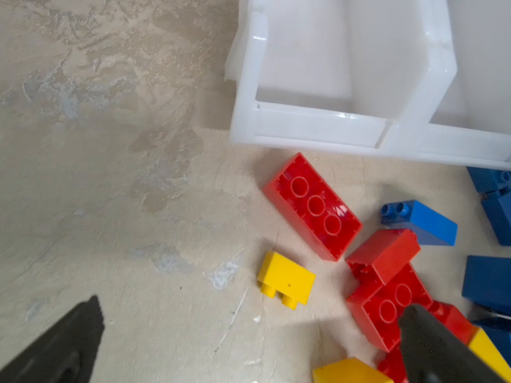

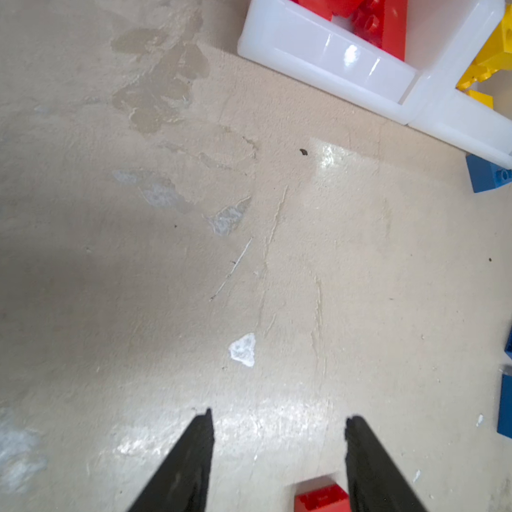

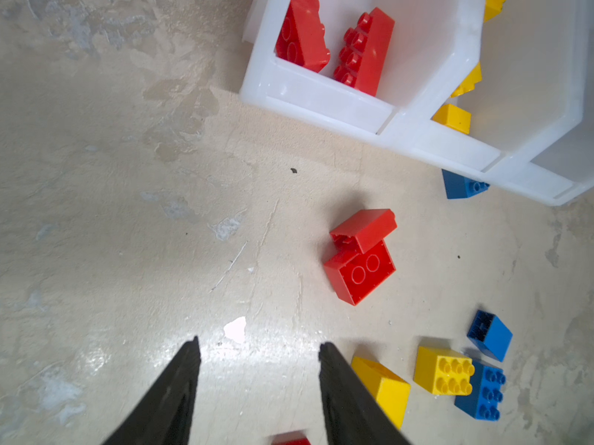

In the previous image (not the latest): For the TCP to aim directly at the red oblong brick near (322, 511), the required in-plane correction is two centimetres to the right and eleven centimetres down.
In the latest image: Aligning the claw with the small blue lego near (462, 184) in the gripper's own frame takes twenty centimetres to the right and one centimetre up.
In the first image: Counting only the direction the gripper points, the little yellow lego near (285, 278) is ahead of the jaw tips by eight centimetres.
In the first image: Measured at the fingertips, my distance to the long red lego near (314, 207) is thirteen centimetres.
